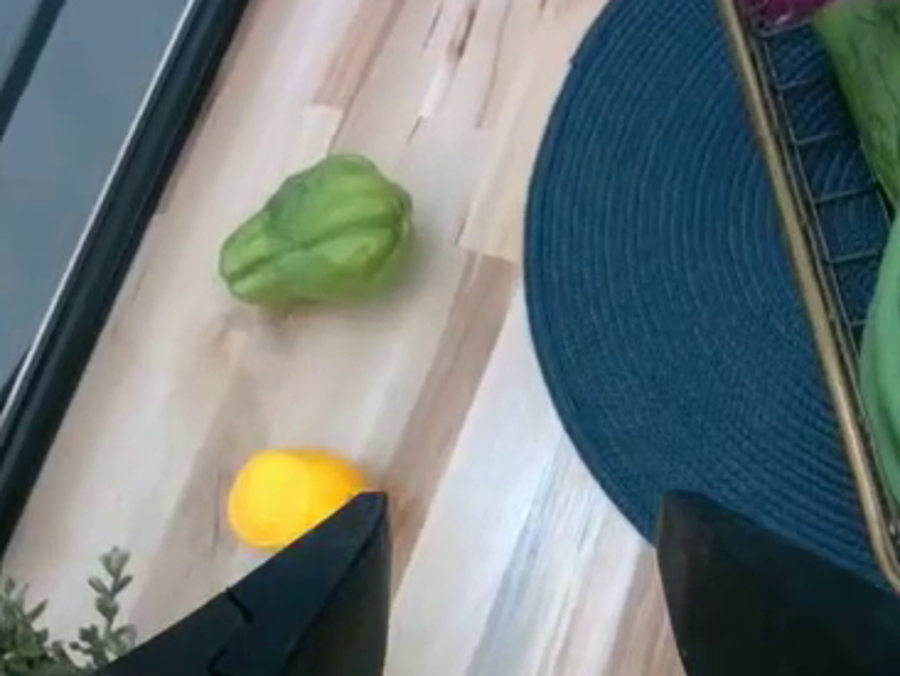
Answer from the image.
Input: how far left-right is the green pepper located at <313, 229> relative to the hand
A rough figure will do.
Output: 7 centimetres left
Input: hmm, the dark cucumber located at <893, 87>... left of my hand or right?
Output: right
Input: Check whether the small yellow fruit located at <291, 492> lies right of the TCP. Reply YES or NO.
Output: NO
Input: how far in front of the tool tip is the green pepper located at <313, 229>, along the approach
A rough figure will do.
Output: about 27 centimetres
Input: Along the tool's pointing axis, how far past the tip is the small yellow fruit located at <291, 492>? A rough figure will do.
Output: about 21 centimetres
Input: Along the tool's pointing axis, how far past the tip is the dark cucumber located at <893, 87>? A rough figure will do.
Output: about 23 centimetres
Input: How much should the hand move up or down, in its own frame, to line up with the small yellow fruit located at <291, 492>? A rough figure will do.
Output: 11 centimetres down
